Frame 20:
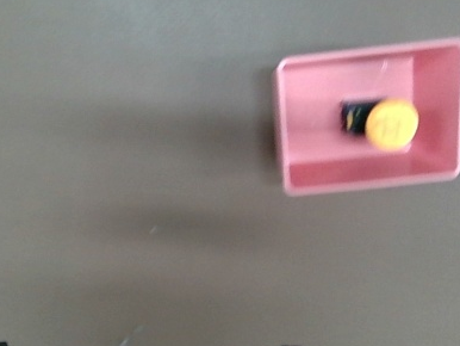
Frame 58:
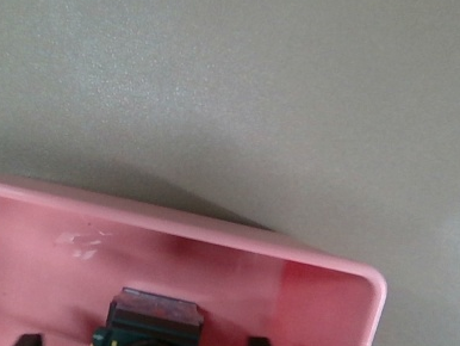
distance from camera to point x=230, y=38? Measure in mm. 195 millimetres
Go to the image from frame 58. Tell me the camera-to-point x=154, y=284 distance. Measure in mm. 198 millimetres
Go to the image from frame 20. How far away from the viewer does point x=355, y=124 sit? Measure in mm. 413 millimetres
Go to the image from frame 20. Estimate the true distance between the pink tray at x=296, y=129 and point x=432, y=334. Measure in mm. 271 millimetres
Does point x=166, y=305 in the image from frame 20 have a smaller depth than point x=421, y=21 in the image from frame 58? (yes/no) No
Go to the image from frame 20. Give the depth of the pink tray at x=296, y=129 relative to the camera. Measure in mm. 452 millimetres
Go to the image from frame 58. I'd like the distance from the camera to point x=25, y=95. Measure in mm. 185 millimetres
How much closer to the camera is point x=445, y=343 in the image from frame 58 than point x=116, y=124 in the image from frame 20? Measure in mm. 215 millimetres
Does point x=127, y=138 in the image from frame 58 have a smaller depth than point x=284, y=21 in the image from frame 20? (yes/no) Yes
